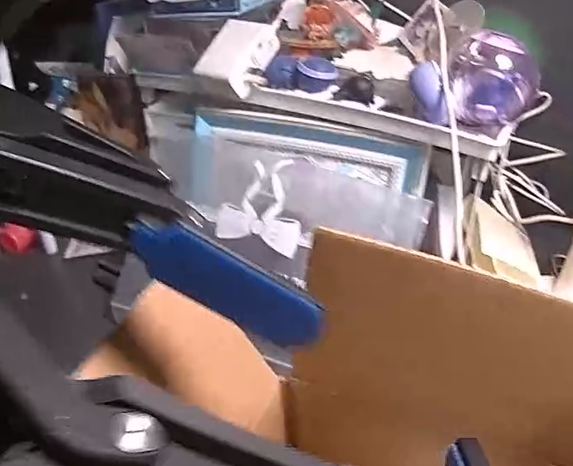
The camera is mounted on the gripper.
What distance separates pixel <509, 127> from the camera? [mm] Approximately 330 millimetres.
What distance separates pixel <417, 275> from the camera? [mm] Approximately 182 millimetres.
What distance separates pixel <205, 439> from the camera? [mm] Approximately 73 millimetres.
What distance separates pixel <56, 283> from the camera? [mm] Approximately 454 millimetres.
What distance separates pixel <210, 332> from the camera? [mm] Approximately 193 millimetres.
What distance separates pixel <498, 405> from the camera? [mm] Approximately 178 millimetres.
